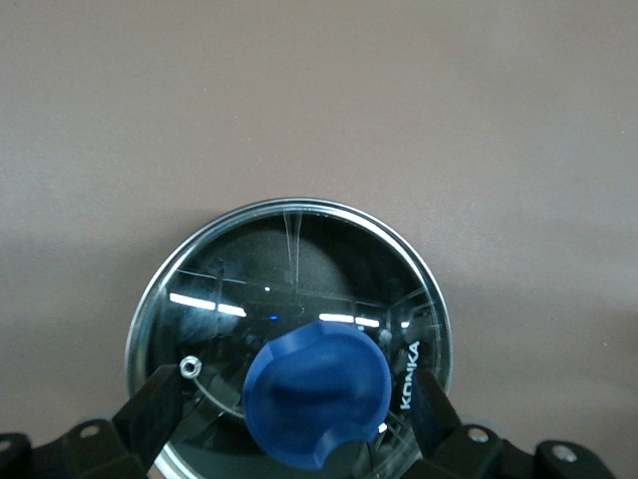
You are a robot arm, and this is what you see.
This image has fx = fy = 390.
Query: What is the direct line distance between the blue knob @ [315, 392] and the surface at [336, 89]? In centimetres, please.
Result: roughly 22.8 cm
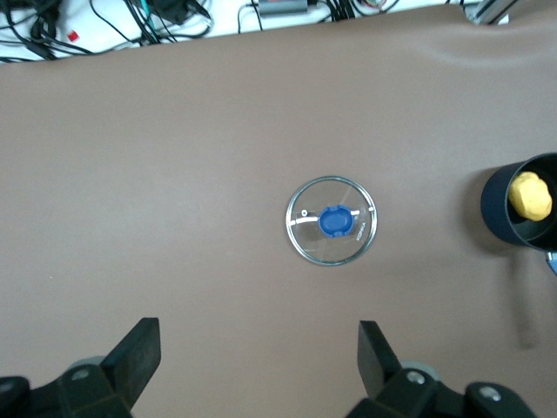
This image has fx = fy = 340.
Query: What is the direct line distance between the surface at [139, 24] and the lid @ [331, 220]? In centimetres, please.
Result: roughly 51.9 cm
